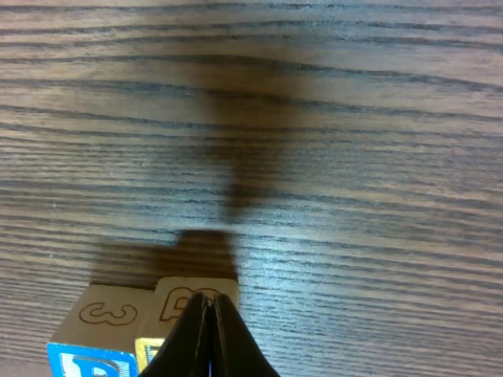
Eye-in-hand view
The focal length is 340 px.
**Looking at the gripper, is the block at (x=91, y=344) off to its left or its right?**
left

